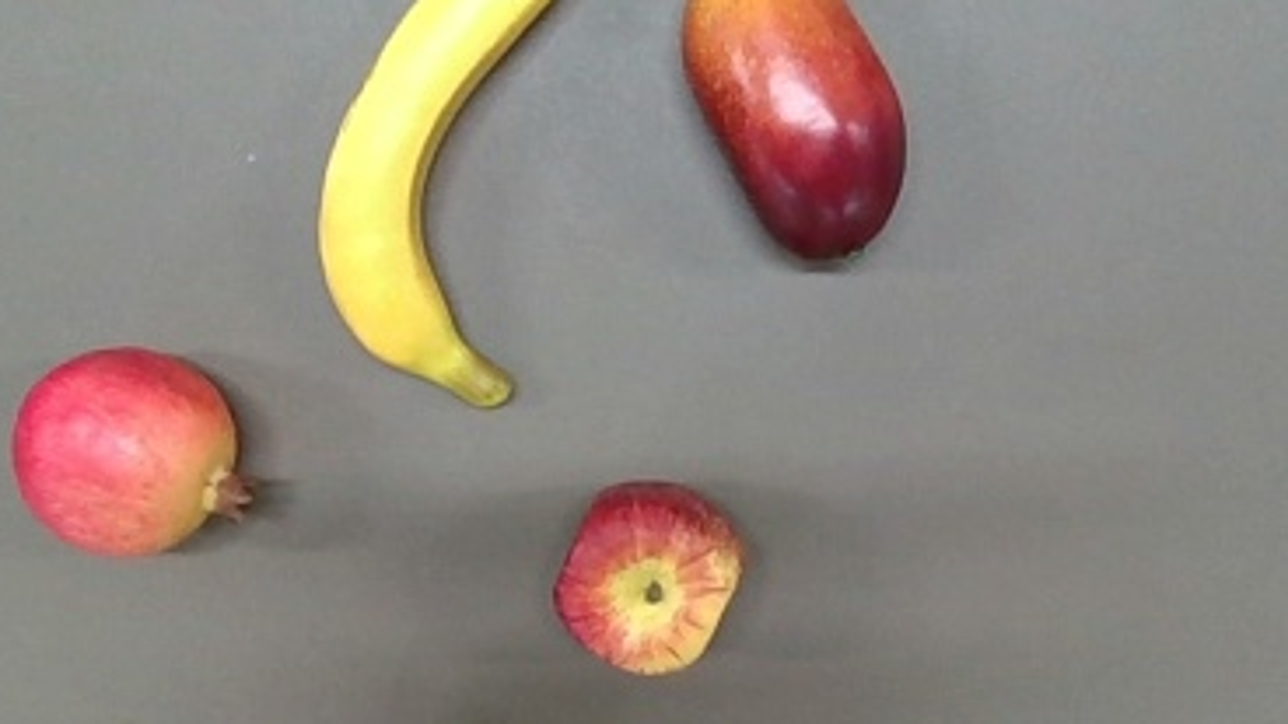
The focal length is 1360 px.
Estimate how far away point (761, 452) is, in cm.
53.5
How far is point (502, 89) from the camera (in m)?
0.516
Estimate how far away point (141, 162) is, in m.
0.523
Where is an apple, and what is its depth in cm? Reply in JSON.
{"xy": [656, 564], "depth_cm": 48.6}
